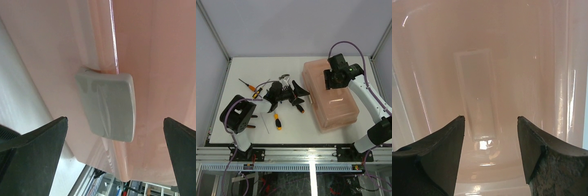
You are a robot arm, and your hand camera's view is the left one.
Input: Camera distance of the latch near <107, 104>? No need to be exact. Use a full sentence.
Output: Relative to the camera, the latch near <107, 104> sits at a depth of 16 cm.
